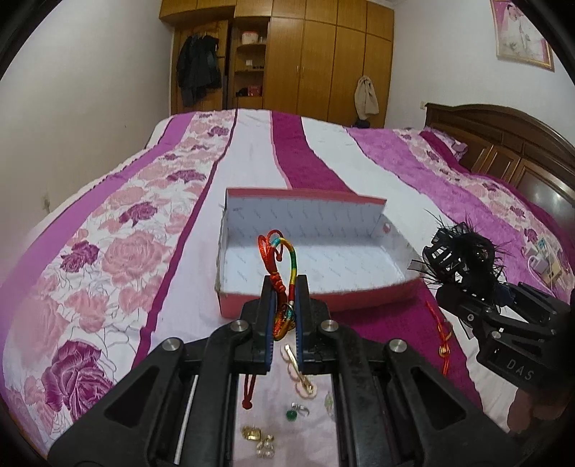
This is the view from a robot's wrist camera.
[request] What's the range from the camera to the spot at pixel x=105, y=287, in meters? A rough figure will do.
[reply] 0.23 meters
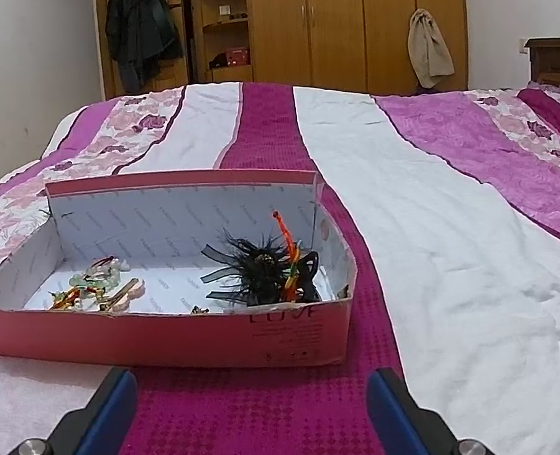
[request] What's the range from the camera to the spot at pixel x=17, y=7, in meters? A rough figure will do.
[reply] 1.71 meters
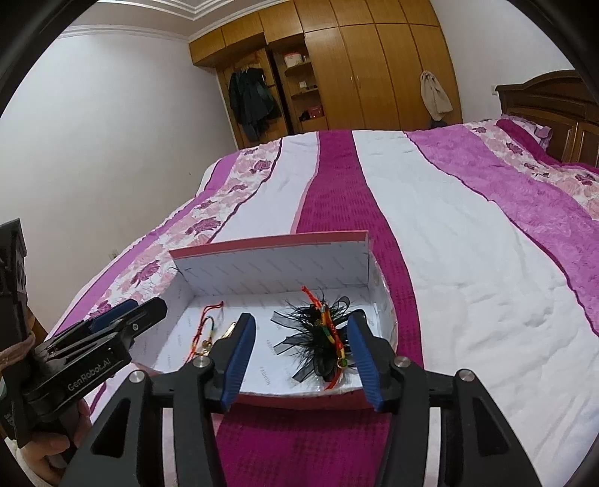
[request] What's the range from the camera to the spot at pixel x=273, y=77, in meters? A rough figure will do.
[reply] 2.21 meters
